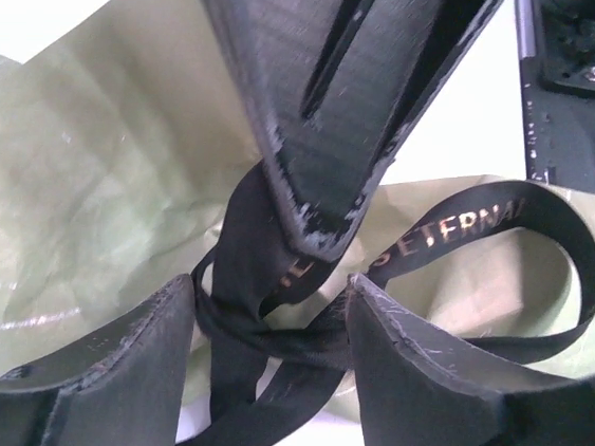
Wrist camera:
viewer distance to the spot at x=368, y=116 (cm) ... 10.4
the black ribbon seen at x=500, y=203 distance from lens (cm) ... 18.4
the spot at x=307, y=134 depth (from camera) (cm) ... 10.2
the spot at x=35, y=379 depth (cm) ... 6.6
